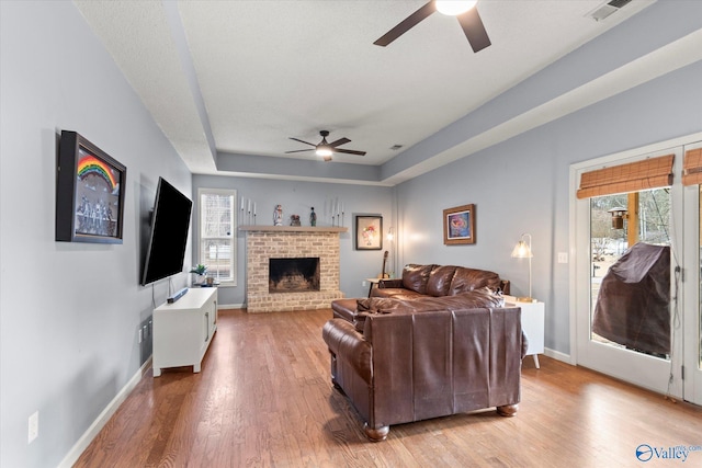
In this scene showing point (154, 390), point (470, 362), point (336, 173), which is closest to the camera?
point (470, 362)

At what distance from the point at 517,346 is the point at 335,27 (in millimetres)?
2780

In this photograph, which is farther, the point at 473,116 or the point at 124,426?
the point at 473,116

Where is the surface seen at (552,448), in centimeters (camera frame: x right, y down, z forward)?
(123, 132, 208)

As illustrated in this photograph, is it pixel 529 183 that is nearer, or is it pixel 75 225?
pixel 75 225

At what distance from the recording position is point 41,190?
5.45ft

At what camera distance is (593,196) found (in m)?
3.34

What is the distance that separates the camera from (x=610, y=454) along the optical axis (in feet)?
6.66

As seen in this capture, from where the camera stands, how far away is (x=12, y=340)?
1.46m

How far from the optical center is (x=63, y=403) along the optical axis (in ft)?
6.10

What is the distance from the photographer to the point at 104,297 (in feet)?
7.93

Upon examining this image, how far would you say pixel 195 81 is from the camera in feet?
11.0

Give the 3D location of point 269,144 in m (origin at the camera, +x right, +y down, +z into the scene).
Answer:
(-1.38, -1.51, 5.71)

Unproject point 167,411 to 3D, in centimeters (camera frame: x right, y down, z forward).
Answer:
(-139, 134, 257)

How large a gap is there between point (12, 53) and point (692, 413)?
15.1ft

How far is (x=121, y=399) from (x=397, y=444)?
2191 mm

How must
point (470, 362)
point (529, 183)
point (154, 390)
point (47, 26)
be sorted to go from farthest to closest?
point (529, 183), point (154, 390), point (470, 362), point (47, 26)

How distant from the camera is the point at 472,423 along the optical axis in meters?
2.38

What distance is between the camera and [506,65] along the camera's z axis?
3.21 meters

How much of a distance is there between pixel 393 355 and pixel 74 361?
6.20 feet

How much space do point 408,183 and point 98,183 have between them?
5.75 meters

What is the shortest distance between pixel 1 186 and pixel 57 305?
0.72m
